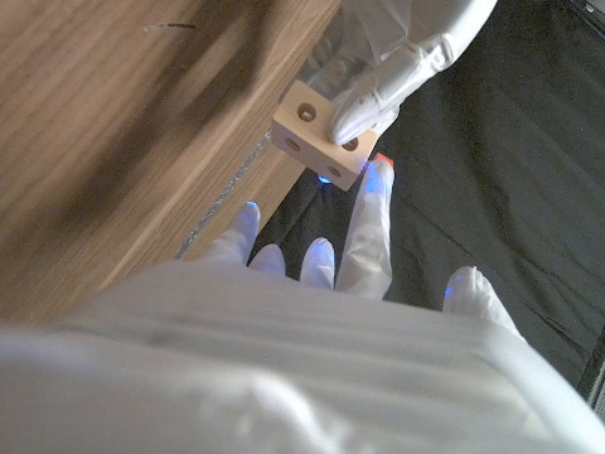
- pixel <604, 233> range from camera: 65 cm
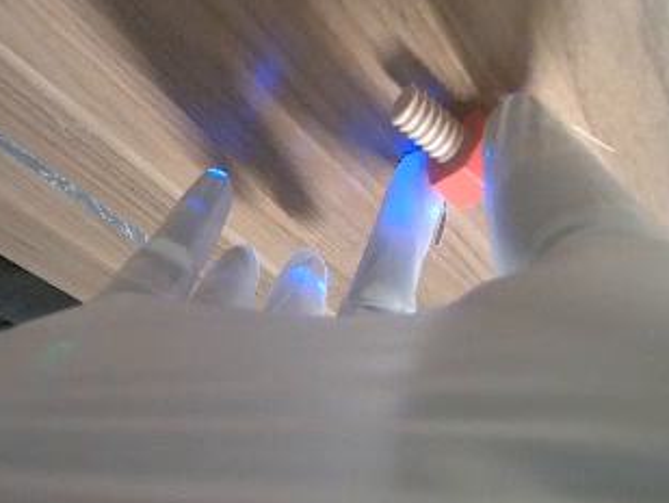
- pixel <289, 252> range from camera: 26 cm
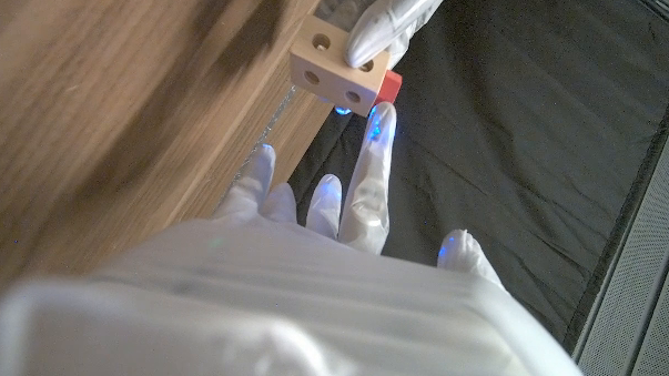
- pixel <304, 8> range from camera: 30 cm
